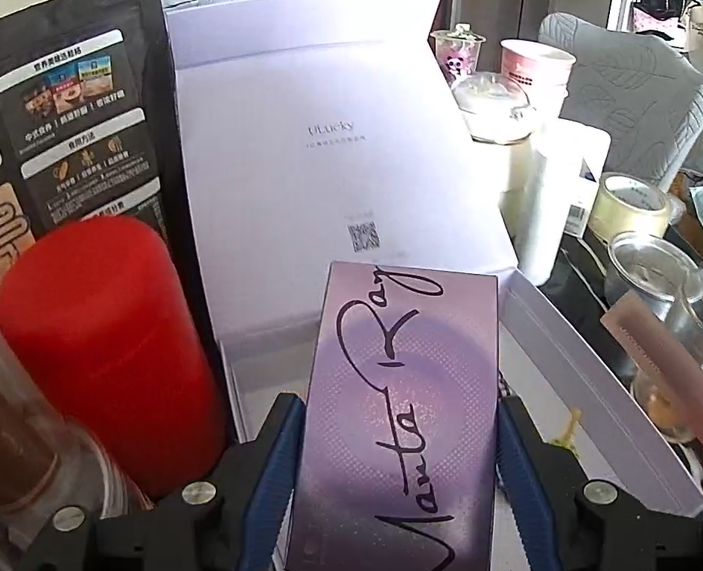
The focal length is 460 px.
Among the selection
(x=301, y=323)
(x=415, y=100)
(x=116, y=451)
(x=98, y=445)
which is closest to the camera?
(x=98, y=445)

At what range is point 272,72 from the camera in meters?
0.334

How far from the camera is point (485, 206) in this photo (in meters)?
0.334

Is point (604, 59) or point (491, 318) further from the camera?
point (604, 59)

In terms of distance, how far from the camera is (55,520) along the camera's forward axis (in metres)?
0.066

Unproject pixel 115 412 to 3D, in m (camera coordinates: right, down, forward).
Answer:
(-0.111, 0.058, 0.188)

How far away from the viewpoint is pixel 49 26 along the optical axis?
0.192 metres

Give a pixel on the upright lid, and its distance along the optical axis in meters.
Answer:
(322,155), 0.321 meters

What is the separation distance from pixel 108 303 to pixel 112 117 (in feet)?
0.439

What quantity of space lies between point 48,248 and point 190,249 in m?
0.130

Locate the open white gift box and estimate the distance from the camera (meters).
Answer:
(573,385), 0.287 meters

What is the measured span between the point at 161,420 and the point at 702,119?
26.28 inches

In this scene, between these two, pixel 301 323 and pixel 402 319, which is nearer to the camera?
pixel 402 319

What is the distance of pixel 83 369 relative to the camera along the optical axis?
17.0cm

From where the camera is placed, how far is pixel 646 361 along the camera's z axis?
0.410ft

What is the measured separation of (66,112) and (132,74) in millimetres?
47

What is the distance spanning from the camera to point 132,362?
0.608 ft

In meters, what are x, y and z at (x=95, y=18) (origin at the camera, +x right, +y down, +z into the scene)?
(-0.159, -0.159, 0.210)

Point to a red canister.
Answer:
(99, 333)

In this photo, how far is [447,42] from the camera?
677 millimetres
